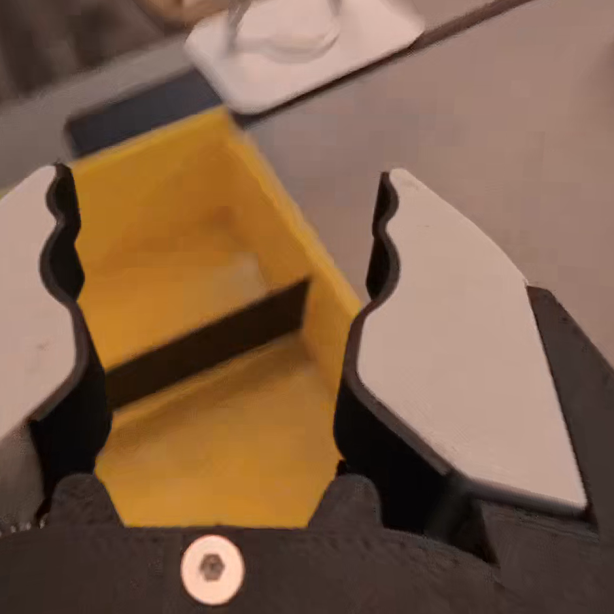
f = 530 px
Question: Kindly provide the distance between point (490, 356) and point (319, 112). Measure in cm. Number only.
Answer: 45.9

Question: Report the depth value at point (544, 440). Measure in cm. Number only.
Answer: 7.5

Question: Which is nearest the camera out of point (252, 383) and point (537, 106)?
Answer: point (252, 383)

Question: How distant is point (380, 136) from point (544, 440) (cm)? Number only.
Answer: 44.4

